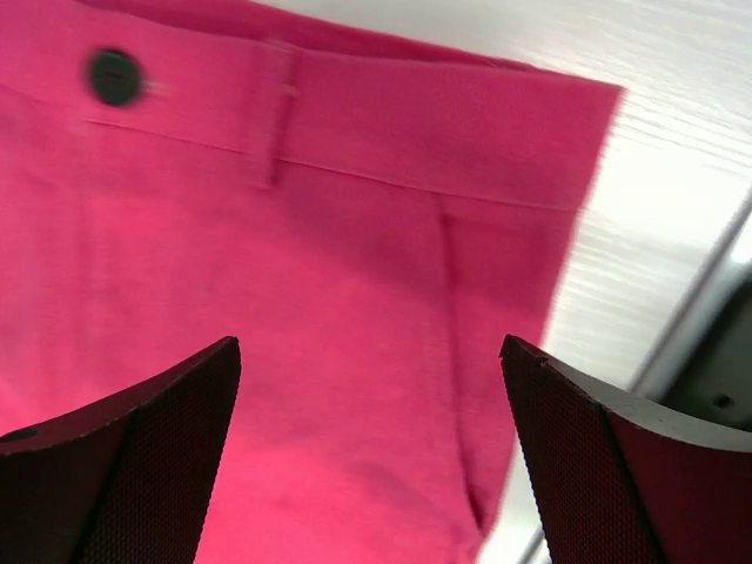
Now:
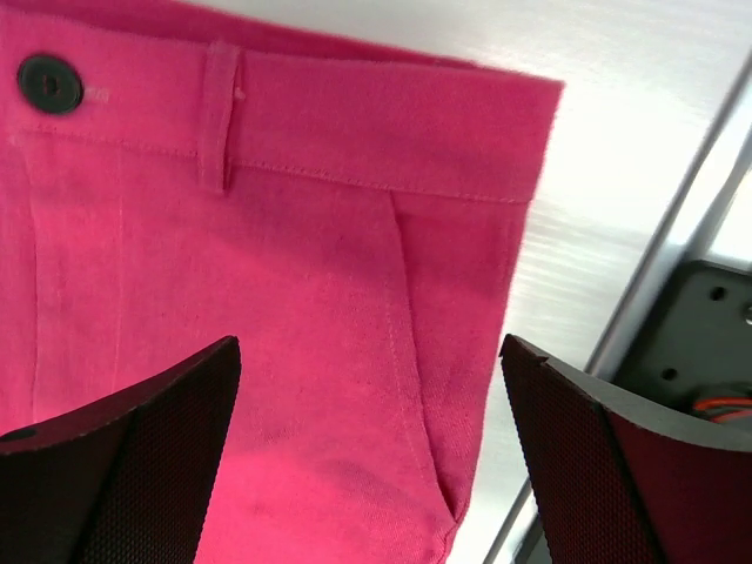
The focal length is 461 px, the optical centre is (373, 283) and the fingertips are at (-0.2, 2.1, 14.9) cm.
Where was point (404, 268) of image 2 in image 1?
[445, 272]
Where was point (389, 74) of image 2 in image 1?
[442, 75]
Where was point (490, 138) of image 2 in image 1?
[543, 142]
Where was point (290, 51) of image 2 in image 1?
[345, 50]
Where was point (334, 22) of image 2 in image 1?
[389, 22]
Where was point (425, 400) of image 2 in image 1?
[459, 408]
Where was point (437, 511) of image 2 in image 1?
[463, 523]
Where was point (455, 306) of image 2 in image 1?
[495, 313]
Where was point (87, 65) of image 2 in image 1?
[149, 59]
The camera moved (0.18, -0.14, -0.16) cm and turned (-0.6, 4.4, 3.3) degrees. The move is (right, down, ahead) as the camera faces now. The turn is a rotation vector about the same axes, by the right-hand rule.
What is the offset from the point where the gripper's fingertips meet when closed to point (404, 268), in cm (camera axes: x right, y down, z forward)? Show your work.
In image 1: (445, 272)
Lens distortion: small
Without the rotation = (445, 272) rotated by (0.6, -4.4, -3.3) degrees = (408, 264)
Disparity in x = 408 - 404 = 4 px, too small to triangulate
Depth: about 19.3 cm
Right of the camera = (x - centre x) * depth / focal length = (404 - 373) * 19.3 / 461 = 1.3 cm
Down from the camera = (y - centre y) * depth / focal length = (268 - 283) * 19.3 / 461 = -0.6 cm
From the fingertips = (right, down, depth) - fingertips = (1.3, -0.6, 19.3) - (-0.2, 2.1, 14.9) = (1.5, -2.7, 4.4) cm
Would closing now pinch that exact spot? no
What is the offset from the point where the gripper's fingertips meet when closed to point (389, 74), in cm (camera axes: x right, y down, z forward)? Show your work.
In image 1: (442, 75)
Lens distortion: small
Without the rotation = (442, 75) rotated by (0.6, -4.4, -3.3) degrees = (394, 68)
Disparity in y = 68 - 74 = -6 px, too small to triangulate
Depth: about 16.4 cm
Right of the camera = (x - centre x) * depth / focal length = (389 - 373) * 16.4 / 461 = 0.6 cm
Down from the camera = (y - centre y) * depth / focal length = (74 - 283) * 16.4 / 461 = -7.4 cm
From the fingertips = (right, down, depth) - fingertips = (0.6, -7.4, 16.4) - (-0.2, 2.1, 14.9) = (0.8, -9.5, 1.5) cm
Would closing now pinch that exact spot? no
